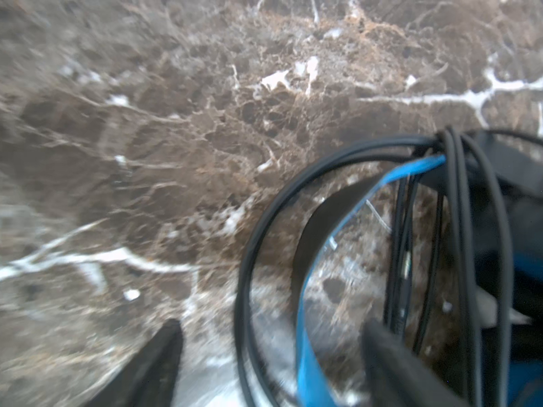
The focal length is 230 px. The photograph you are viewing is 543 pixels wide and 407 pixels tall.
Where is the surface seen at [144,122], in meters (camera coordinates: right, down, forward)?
(-0.077, -0.046, 0.137)

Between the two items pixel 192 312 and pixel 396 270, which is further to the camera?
pixel 396 270

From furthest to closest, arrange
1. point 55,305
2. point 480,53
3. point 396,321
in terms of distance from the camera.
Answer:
point 480,53 → point 396,321 → point 55,305

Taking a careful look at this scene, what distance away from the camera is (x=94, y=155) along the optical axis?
0.13 meters

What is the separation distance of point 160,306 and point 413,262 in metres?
0.17

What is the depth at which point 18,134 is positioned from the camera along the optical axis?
12.6 cm

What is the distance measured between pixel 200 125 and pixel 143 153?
0.123 ft

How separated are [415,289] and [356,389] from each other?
2.86 inches

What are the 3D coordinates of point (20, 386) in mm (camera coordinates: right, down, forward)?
(-130, 89, 117)

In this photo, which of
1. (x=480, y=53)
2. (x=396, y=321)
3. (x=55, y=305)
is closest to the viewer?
(x=55, y=305)

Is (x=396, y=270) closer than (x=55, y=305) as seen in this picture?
No

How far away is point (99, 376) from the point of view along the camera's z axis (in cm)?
12.3

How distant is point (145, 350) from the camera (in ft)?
0.24

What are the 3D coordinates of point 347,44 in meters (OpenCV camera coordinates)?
(0.054, -0.107, 0.164)

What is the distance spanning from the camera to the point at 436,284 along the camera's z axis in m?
0.16

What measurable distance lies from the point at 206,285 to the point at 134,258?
43mm

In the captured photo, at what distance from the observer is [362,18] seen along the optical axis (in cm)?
16.8

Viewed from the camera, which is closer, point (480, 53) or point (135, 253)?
point (135, 253)

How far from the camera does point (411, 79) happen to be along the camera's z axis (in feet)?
0.56

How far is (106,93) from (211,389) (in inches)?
6.84

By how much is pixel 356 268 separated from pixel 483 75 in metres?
0.18

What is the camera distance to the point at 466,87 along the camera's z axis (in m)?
0.18

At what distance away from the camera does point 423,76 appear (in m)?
0.17
